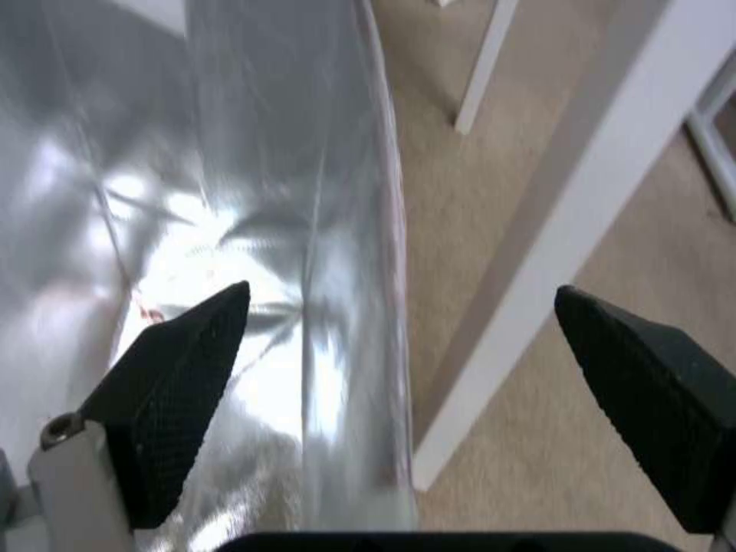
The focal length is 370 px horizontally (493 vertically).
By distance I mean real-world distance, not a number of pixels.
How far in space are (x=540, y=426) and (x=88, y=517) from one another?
0.44 m

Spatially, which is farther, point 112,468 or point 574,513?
point 574,513

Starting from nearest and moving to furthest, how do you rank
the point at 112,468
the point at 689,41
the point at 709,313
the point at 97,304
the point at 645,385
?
the point at 112,468 → the point at 645,385 → the point at 689,41 → the point at 97,304 → the point at 709,313

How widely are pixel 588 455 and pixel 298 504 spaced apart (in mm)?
316

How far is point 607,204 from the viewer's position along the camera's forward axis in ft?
0.53

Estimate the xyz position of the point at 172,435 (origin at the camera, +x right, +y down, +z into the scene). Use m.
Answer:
(-0.040, 0.024, 0.075)

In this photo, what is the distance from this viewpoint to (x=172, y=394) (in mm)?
75

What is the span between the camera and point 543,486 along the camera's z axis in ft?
1.25

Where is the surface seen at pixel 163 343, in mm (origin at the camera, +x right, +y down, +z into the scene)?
(-46, 11, 83)

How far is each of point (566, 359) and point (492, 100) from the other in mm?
519

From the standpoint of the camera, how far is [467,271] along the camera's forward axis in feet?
1.71

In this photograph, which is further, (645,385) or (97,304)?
(97,304)

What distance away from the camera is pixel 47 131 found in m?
0.26

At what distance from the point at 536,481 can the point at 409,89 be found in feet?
2.00

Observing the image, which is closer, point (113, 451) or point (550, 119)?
point (113, 451)

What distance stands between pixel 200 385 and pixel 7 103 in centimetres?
26.8

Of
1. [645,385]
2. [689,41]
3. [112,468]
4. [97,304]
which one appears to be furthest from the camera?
[97,304]

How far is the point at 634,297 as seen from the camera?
57.9 cm

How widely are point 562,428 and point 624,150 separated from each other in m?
0.34

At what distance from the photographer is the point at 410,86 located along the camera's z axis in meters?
0.78

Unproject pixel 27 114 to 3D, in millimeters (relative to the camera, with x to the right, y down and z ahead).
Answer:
(-234, -84, 250)

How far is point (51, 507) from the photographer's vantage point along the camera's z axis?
0.181 ft

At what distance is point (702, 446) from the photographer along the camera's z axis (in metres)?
0.07
